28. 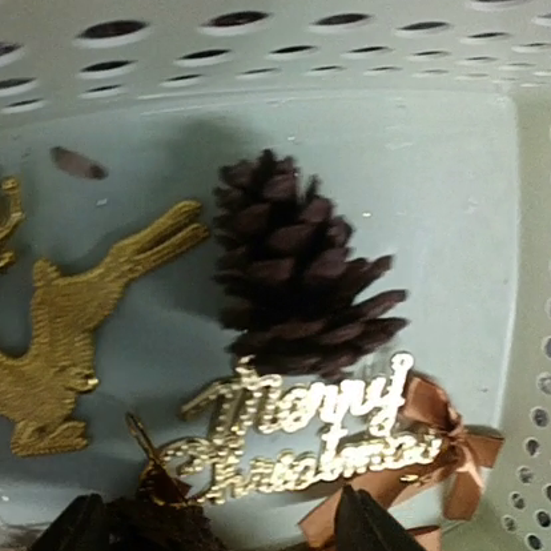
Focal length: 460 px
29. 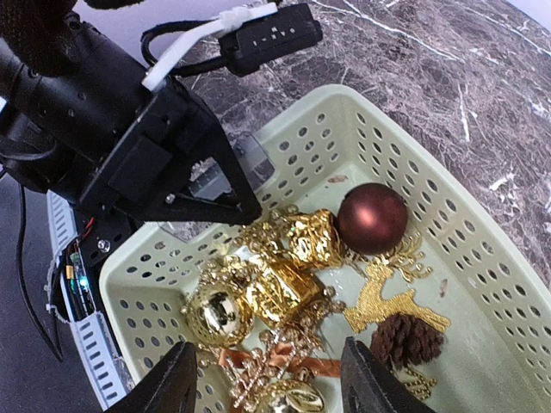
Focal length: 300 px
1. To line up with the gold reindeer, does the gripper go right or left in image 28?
Left
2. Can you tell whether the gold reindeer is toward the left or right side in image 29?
Right
